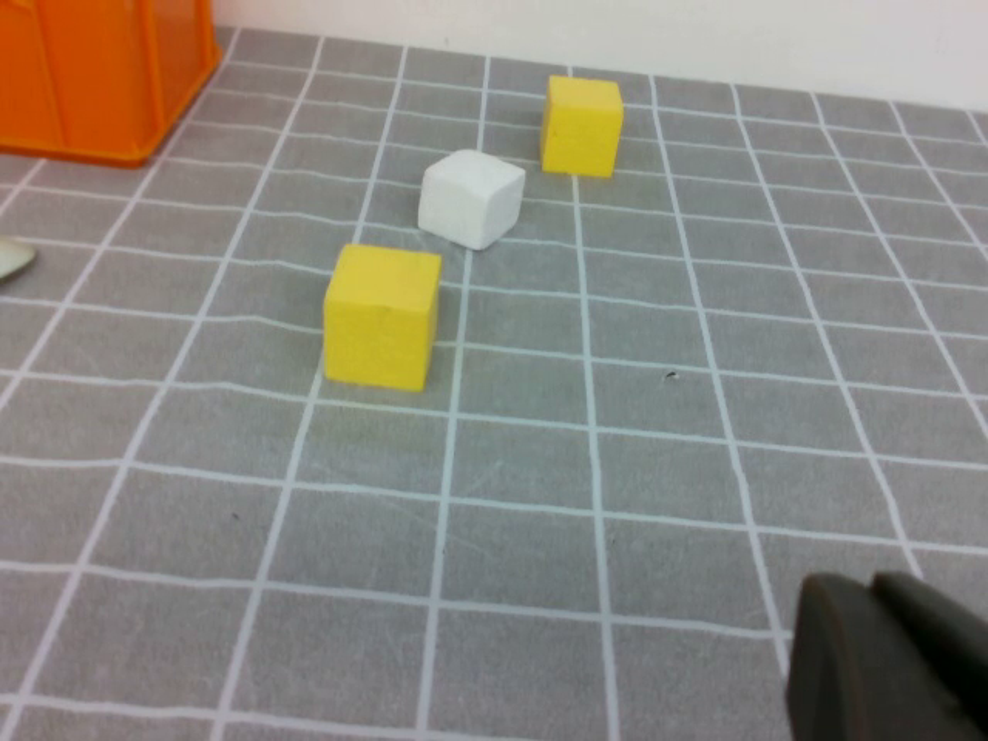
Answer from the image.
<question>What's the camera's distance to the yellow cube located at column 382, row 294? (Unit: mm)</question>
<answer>316 mm</answer>
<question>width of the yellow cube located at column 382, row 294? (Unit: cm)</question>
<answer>3.8 cm</answer>
